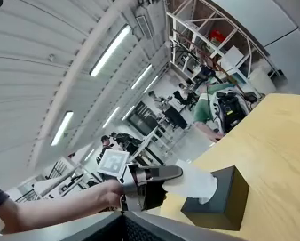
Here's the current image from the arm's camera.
Q1. Figure out whether the tissue at pixel <197, 179> or point <13, 184> is nearer the camera.
A1. tissue at pixel <197, 179>

Q2. Judge whether the box at pixel <218, 196> lies more than 10 centimeters away from the camera.
A2. yes

Q3. how far point <13, 184> from the tissue at pixel <197, 179>
Measure in cm. Digits only.
A3. 483

Q4. how far between point <101, 169> and the box at pixel <218, 196>
Measure in cm. Digits only.
A4. 25

Q5. Let me know the depth of point <123, 97>. Measure in cm. Digits only.
A5. 474

